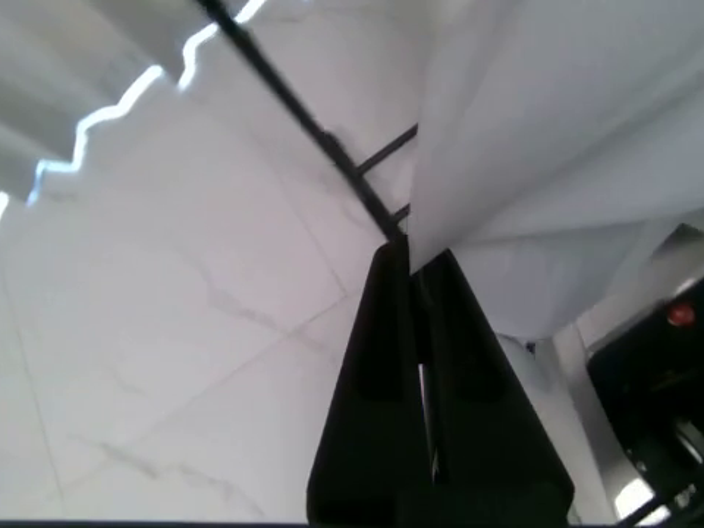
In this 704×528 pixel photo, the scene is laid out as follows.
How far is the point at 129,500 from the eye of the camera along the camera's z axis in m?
1.025

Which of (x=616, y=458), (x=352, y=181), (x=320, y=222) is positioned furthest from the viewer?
(x=320, y=222)

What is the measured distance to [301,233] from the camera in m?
1.073

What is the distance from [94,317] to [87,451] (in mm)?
307

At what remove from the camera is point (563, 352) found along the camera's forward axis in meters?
0.617

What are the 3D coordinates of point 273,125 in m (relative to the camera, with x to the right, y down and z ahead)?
(-0.189, -0.336, 1.166)

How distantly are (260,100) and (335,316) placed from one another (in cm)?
58.5

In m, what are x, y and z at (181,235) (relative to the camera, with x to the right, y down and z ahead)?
(-0.411, -0.068, 1.164)

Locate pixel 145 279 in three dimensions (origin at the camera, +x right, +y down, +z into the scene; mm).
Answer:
(-495, 38, 1163)

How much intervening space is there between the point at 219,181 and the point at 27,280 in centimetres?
59.1

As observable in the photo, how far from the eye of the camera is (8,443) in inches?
45.31

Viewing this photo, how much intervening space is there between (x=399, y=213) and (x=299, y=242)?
0.232m

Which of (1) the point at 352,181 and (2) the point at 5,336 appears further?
(2) the point at 5,336

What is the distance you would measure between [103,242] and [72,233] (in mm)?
108

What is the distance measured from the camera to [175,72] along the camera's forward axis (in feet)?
4.134

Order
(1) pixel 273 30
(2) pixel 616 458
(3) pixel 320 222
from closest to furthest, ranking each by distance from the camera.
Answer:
(2) pixel 616 458 < (3) pixel 320 222 < (1) pixel 273 30

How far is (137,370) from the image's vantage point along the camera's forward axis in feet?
3.626

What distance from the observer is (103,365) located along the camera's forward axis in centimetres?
113.4

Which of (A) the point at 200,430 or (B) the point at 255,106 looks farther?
(B) the point at 255,106

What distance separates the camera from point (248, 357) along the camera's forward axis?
3.397ft

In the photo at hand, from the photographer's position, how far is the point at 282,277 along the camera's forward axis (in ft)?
3.481

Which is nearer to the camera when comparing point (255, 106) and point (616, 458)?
point (616, 458)

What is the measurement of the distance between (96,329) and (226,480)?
49.8 centimetres
